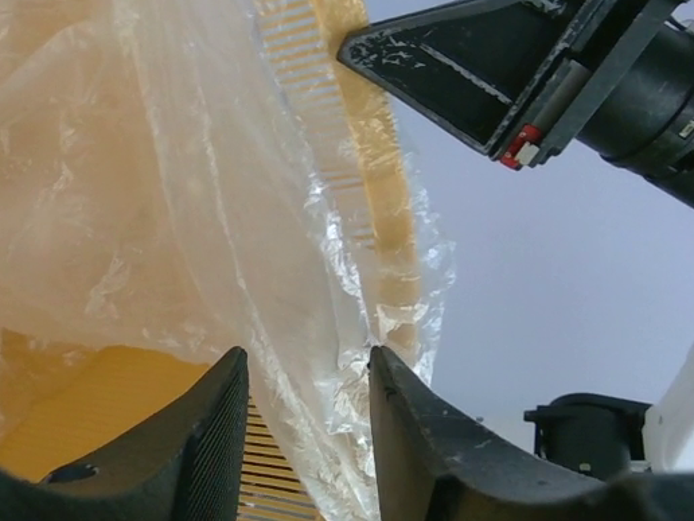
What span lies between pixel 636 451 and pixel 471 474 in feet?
1.50

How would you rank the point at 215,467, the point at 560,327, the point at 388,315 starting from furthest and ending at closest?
the point at 560,327 > the point at 388,315 > the point at 215,467

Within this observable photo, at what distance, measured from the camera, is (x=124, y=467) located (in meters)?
0.07

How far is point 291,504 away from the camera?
25.7 cm

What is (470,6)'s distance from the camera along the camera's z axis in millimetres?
251

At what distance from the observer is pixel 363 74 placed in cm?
27.6

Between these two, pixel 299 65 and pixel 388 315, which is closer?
pixel 299 65

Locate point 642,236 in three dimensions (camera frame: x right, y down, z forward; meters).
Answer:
(0.345, -0.028, 0.704)

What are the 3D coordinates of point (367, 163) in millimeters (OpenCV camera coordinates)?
(10, -50, 307)

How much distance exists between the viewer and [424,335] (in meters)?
0.32

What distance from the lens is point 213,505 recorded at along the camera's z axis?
0.09m

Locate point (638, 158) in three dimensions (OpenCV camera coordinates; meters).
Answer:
(0.129, -0.045, 0.269)

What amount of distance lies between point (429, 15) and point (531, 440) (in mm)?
363

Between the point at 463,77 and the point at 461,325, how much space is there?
60.6 cm

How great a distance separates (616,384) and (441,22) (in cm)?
69.5

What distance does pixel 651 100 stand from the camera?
0.825 feet

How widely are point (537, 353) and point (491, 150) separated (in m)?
0.61

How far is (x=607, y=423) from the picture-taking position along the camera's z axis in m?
0.47

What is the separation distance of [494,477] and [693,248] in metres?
0.73

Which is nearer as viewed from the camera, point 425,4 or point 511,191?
point 425,4

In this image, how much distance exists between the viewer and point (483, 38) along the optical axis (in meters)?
0.25

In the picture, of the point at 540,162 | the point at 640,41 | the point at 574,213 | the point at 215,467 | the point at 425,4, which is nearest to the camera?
the point at 215,467

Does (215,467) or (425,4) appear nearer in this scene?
(215,467)
